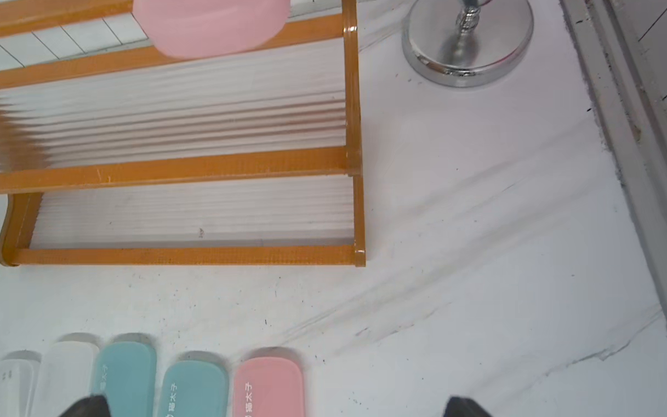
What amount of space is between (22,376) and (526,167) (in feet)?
2.13

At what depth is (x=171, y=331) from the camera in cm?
42.0

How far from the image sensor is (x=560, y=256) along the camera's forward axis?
0.41 m

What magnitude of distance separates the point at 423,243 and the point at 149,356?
33.5cm

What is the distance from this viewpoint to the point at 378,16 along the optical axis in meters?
0.54

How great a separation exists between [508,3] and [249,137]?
0.38 m

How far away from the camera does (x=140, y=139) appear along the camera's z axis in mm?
331

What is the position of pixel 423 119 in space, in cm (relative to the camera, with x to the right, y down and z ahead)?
(10.6, -10.2, 47.4)

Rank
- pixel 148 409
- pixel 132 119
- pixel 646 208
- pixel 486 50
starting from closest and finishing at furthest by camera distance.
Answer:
pixel 132 119
pixel 148 409
pixel 646 208
pixel 486 50

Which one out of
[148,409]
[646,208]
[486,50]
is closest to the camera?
[148,409]

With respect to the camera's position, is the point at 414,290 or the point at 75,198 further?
the point at 75,198

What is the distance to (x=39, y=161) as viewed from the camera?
33.5cm

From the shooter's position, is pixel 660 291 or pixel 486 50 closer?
pixel 660 291

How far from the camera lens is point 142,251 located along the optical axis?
17.30 inches

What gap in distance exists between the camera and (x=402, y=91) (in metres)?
0.49

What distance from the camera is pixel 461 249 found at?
42.0cm

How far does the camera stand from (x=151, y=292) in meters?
0.44

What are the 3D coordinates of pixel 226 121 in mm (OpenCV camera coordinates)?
(-100, -74, 327)

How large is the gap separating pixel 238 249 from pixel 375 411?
21.5 centimetres

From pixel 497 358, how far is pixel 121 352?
40.9 cm

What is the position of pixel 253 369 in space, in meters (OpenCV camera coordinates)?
(-0.089, 0.162, 0.390)

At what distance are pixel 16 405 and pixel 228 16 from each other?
52.4cm
